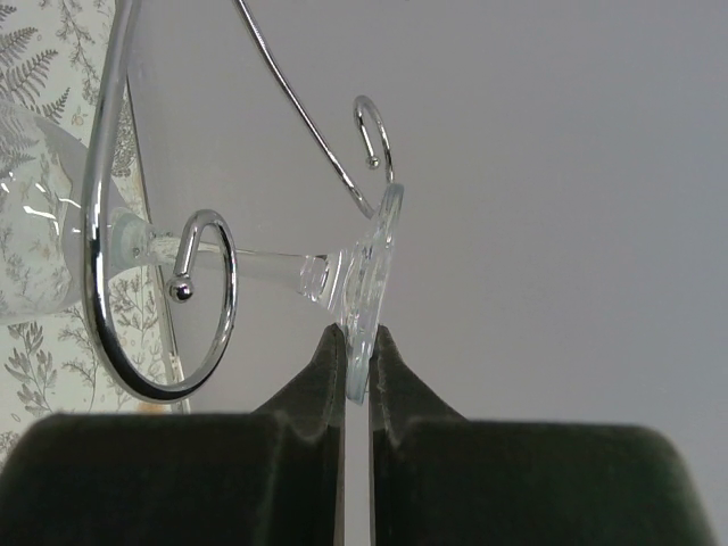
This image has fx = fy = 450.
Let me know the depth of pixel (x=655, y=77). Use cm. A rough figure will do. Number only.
30
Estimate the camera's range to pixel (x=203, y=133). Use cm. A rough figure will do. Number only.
45
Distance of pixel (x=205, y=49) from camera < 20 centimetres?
No.
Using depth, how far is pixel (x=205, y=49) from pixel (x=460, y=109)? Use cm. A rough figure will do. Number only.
25
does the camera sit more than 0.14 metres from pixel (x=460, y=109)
Yes.
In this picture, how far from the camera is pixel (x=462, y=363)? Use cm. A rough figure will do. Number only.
41
